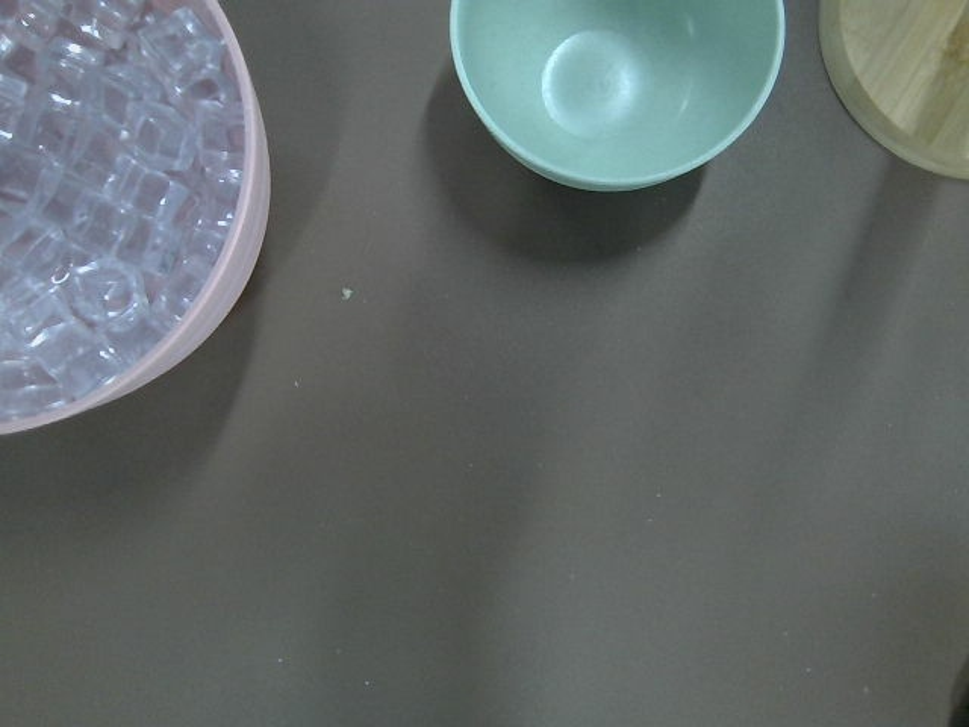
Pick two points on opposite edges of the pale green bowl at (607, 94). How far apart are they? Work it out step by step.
True span ≈ 12.0 cm
Opposite edges: (467, 95), (768, 95)
Span in the image = 768 - 467 = 301 px
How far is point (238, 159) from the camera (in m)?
0.281
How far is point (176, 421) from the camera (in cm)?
33.1
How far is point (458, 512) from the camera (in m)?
0.325
